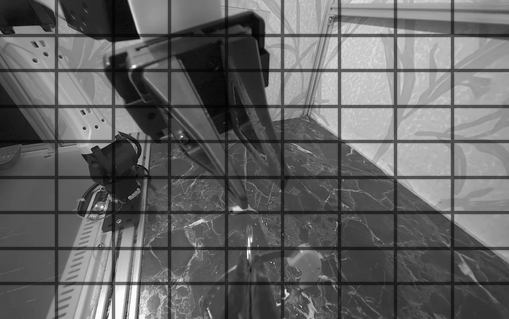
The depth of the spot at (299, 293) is 31 centimeters.
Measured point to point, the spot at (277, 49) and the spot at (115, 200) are 73 centimeters apart.
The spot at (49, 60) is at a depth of 29 centimeters.
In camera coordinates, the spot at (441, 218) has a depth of 45 centimeters.
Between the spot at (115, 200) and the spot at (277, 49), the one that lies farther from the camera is the spot at (277, 49).
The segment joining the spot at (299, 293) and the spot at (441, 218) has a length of 43 centimeters.
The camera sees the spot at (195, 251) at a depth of 37 centimeters.
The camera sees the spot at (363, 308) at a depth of 31 centimeters.
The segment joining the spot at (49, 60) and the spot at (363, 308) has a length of 65 centimeters.
